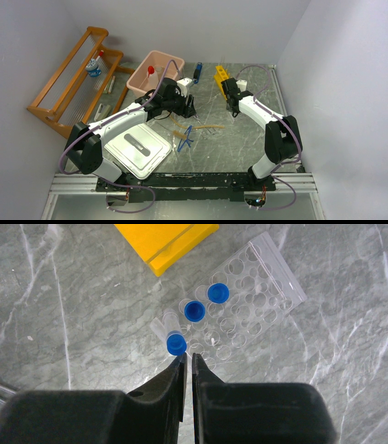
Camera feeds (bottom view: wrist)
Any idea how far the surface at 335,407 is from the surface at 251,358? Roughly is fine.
About 6in

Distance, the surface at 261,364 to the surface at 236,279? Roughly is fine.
About 4in

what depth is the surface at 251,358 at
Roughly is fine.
About 9in

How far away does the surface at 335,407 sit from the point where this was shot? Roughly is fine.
About 11in

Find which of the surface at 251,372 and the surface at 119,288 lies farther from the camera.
The surface at 251,372

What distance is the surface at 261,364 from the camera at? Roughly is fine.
About 9in

